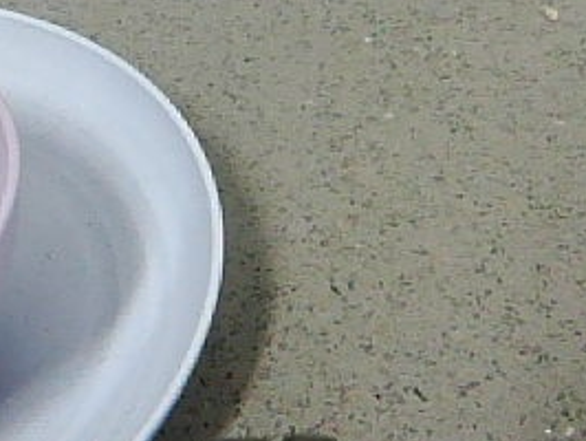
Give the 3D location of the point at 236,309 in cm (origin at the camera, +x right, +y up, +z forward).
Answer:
(-1.5, -2.4, 29.7)

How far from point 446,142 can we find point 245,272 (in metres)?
0.083

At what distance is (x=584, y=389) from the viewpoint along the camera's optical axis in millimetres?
281

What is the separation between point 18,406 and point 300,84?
15.1 centimetres

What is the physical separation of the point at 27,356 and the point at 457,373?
0.109 metres

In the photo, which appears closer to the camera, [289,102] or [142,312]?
[142,312]

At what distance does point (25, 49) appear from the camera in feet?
1.107

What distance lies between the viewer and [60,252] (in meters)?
0.301

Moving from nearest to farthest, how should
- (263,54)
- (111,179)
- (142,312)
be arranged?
(142,312), (111,179), (263,54)

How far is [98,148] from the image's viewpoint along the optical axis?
1.048 ft

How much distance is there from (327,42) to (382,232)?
92 millimetres

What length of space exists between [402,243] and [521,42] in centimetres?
10.9

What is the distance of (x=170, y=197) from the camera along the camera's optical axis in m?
0.299

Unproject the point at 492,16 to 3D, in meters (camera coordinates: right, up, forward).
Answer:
(0.071, 0.073, 0.398)

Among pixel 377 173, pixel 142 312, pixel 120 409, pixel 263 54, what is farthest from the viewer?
pixel 263 54

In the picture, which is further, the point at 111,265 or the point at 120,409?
the point at 111,265

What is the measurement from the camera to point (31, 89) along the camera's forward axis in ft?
1.094

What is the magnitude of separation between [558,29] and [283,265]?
150 mm

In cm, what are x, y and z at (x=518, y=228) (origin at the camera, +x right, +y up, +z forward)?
(6.6, -0.2, 32.1)

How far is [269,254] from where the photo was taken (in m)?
0.311

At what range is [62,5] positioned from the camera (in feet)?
1.300

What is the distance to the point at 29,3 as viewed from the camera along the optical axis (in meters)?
0.397
